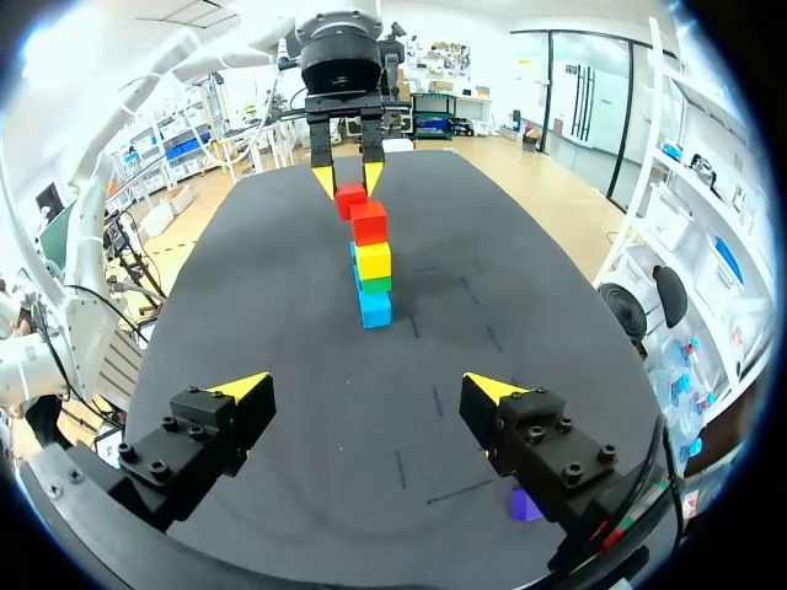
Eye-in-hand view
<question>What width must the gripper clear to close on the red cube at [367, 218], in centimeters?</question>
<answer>About 3.0 cm.</answer>
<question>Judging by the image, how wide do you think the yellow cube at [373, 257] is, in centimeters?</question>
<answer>About 2.9 cm.</answer>
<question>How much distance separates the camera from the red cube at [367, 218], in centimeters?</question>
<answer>About 22.0 cm.</answer>
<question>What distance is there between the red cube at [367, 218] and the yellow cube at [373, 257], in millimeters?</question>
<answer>About 36 mm.</answer>
